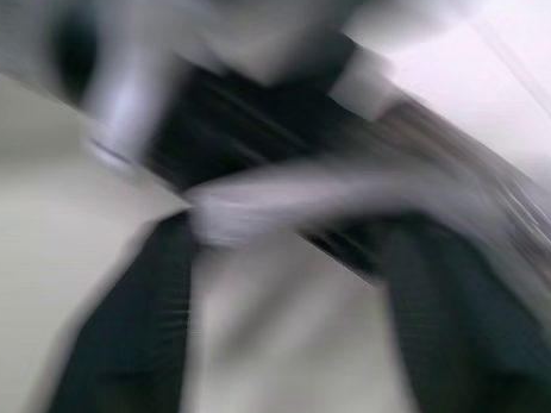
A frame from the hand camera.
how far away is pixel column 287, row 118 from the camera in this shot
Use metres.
0.091 metres
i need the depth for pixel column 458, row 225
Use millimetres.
86 millimetres
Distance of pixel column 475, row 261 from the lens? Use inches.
3.0 inches
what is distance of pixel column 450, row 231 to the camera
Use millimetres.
84 millimetres
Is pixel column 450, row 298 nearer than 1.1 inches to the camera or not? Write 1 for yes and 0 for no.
0
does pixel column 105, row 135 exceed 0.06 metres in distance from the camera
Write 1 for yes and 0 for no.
1
